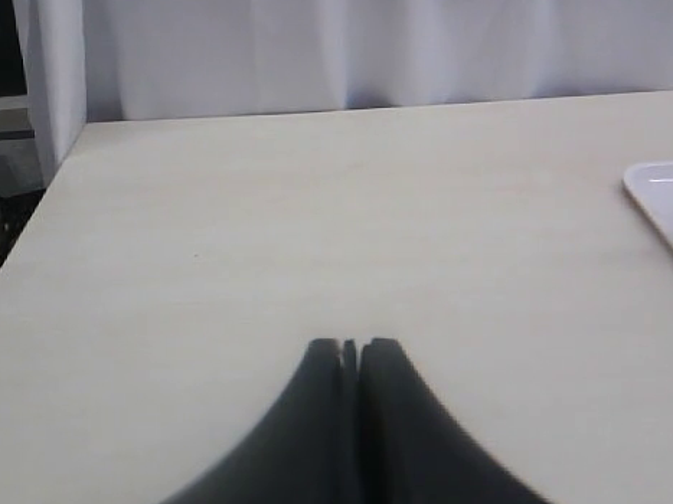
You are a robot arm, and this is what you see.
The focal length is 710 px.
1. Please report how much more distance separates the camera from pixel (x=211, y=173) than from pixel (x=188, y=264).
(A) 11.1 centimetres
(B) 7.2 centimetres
A
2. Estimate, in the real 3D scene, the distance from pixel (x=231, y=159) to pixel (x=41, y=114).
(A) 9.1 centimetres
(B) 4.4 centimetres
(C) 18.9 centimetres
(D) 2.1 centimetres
C
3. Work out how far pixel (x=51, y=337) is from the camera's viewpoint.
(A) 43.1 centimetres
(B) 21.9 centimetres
A
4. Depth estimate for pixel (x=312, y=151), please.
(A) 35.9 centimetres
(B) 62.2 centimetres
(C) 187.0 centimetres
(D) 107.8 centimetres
B
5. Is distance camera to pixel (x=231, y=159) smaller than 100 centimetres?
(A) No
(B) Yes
B
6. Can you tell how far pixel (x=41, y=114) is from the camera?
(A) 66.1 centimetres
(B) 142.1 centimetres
A
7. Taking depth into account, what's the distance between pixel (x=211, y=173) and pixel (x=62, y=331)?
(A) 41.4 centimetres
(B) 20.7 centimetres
B
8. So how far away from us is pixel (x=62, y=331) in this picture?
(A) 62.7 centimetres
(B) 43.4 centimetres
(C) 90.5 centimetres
B
